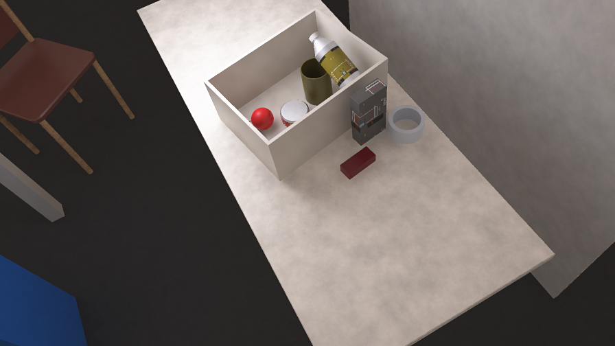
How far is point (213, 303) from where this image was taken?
198.6cm

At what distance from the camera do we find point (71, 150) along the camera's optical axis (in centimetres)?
227.0

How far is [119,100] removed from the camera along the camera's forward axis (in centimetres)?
247.2

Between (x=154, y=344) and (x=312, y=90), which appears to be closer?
(x=312, y=90)

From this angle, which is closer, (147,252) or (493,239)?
(493,239)

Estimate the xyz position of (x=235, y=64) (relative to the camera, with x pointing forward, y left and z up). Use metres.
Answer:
(1.305, 0.199, 0.302)

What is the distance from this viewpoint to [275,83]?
1466mm

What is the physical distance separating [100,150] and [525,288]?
7.050 ft

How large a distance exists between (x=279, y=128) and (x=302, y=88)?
0.528 feet

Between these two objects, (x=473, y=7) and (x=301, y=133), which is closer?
(x=301, y=133)

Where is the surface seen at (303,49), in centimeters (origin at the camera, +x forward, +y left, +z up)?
(145.2, 1.2, 38.0)

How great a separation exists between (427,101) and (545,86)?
70.1 centimetres

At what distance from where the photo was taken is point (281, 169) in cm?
124.5

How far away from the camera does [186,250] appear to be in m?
2.134

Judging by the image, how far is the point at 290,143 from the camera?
1.194 metres

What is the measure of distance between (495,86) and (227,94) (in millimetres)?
857

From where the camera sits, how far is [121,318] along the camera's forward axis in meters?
2.001
